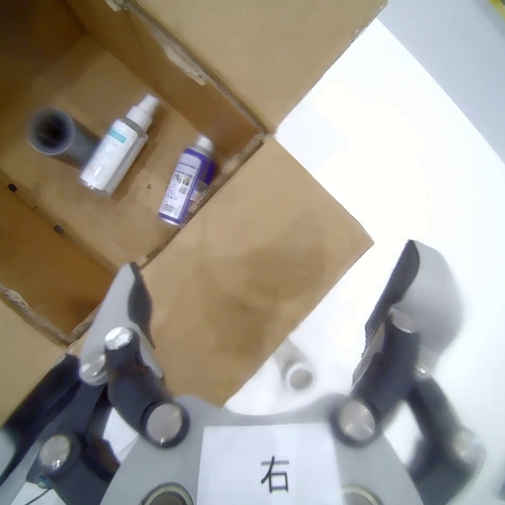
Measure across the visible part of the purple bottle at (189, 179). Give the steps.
Actual size ≈ 11.6 cm
Edges: (168, 222), (210, 140)
Apparent size = √((210 - 168)² + (222 - 140)²) = 92 px
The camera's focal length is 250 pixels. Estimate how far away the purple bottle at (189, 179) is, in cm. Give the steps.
Depth = focal length · actual size / apparent size = 250 · 11.6 / 92 = 31.5 cm
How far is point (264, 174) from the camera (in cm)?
19.7
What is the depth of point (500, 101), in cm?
133.4
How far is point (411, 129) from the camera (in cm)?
38.3
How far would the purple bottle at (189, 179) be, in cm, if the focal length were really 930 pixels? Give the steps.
Depth = focal length · actual size / apparent size = 930 · 11.6 / 92 = 117.3 cm
